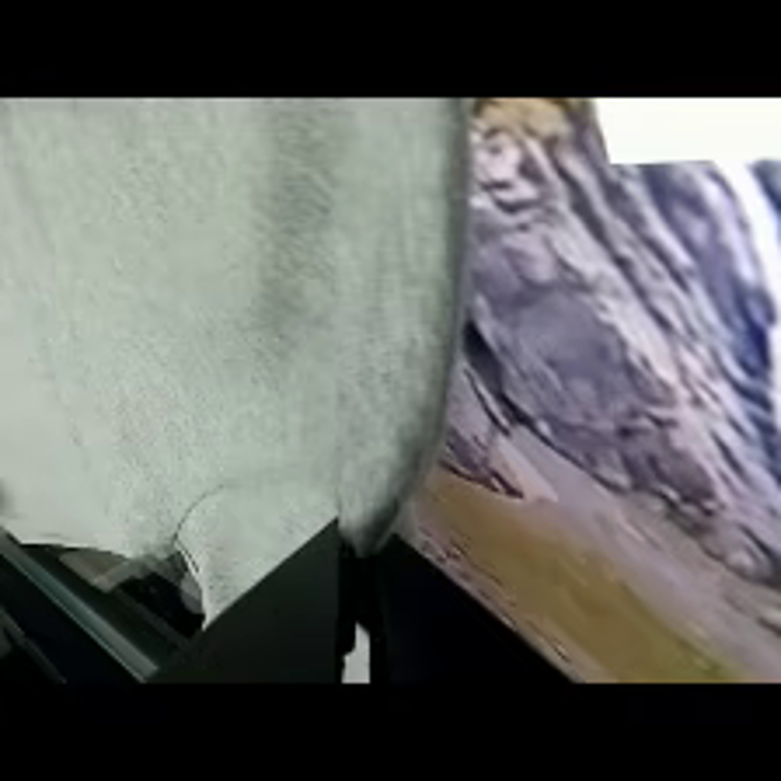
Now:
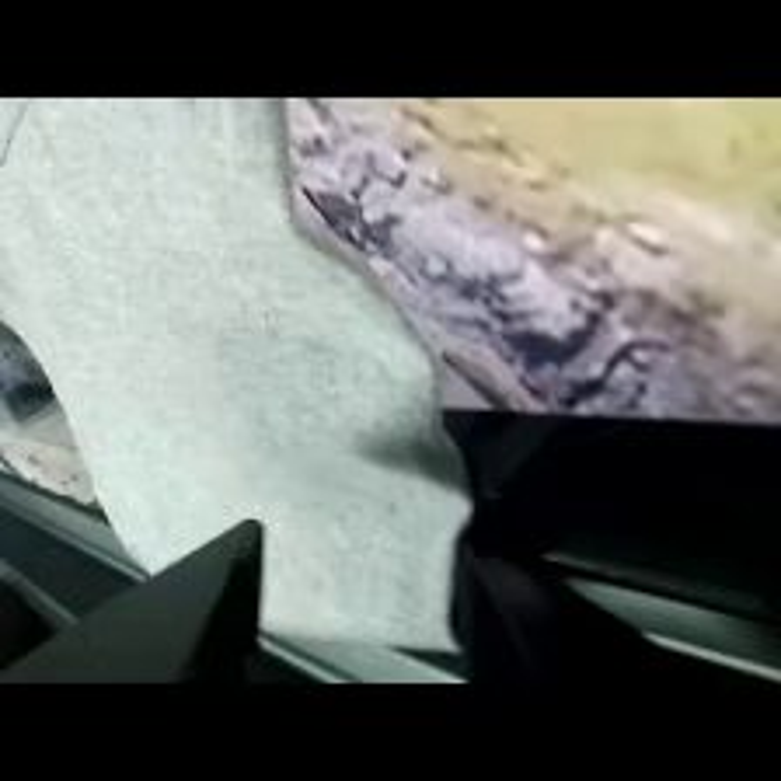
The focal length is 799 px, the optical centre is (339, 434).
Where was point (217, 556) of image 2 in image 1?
on the gripper
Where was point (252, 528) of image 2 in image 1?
on the gripper
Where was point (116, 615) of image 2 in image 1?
on the gripper
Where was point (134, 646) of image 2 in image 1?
on the gripper
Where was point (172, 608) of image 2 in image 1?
on the gripper
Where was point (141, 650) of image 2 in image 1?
on the gripper
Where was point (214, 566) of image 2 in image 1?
on the gripper
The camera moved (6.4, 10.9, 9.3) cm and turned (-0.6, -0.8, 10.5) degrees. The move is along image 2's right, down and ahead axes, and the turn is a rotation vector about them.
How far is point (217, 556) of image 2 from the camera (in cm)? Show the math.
In image 1: it moves with the camera, so can't triangulate
Depth ≈ 14.1 cm
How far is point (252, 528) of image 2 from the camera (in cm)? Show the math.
In image 1: it moves with the camera, so can't triangulate
Depth ≈ 16.0 cm
